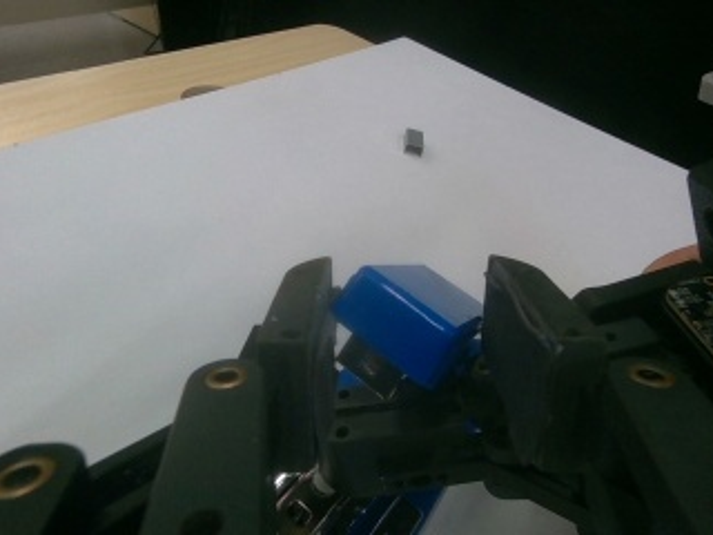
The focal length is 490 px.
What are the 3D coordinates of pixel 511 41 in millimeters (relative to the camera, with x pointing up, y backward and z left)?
(343, -727, -235)

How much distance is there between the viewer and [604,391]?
6.5 centimetres

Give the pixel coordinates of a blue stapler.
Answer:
(408, 319)

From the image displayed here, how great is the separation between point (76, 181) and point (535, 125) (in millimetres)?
363

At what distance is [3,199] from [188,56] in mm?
249

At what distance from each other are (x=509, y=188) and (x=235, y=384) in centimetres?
30.8

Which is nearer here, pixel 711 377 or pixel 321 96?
pixel 711 377

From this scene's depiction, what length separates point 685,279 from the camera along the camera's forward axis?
0.12 metres

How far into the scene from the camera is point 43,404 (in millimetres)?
162

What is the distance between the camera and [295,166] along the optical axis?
29.9 centimetres

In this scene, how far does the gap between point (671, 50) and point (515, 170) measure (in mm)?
429

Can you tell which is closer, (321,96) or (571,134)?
(321,96)

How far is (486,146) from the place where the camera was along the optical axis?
14.94 inches

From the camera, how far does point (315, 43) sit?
1.660 ft

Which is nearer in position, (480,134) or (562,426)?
(562,426)

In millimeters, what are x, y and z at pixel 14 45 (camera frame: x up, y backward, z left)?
(573, -1254, 884)

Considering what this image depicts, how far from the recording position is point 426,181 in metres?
0.32

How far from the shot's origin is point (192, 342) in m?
0.19
